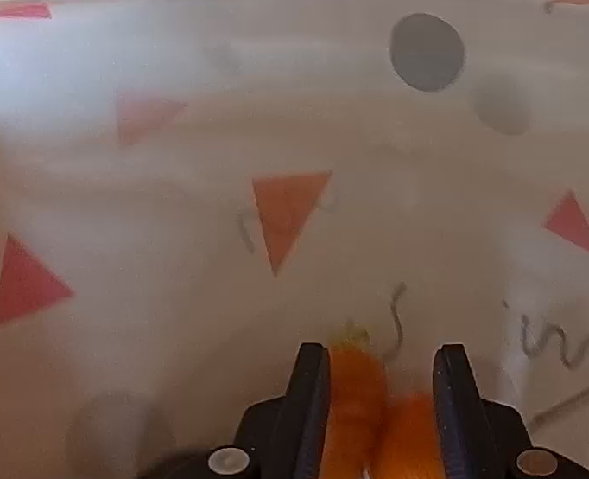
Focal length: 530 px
Work out how far pixel (83, 22) is from the camera's viewpoint. No need to be exact. Tell me briefly. -> Estimated at 153 millimetres.
Need depth of pixel (141, 457) from the camera. No need to be exact. Tell me briefly. -> Estimated at 130 millimetres.
Which is closer to where the photo was taken from, pixel (34, 348) or pixel (147, 148)? Tell me briefly. -> Pixel (34, 348) is the nearer one.
Quick one: depth of pixel (22, 58)? No need to be exact. Tell me briefly. -> It's roughly 150 millimetres from the lens.
how far apart pixel (22, 58) and pixel (51, 373)
No need to be exact. Tell me briefly. -> roughly 97 millimetres
What's the camera depth reading for pixel (51, 373)? No need to be exact. Tell me briefly. -> Its depth is about 133 millimetres.
please estimate depth for pixel (231, 364)
No need to be exact. Tell me briefly. -> Depth: 144 millimetres.
